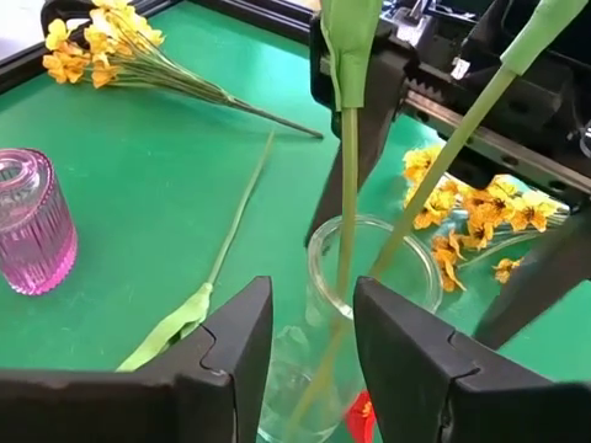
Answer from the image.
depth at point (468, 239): 0.35 m
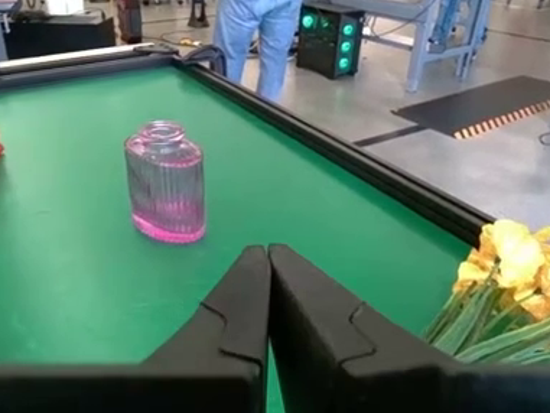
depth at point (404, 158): 2.51 m
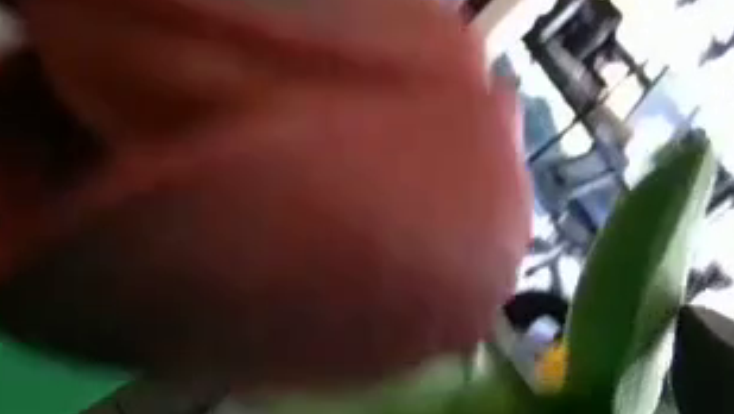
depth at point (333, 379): 0.08 m
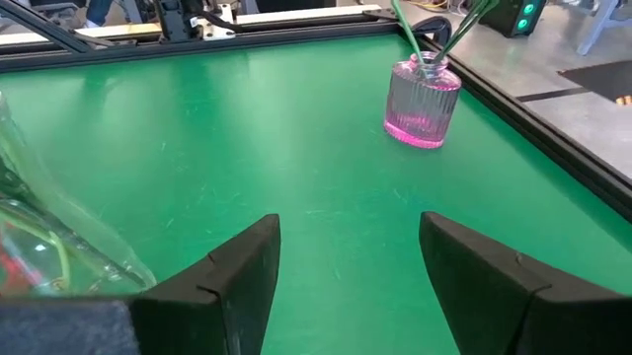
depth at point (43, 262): 0.15 m
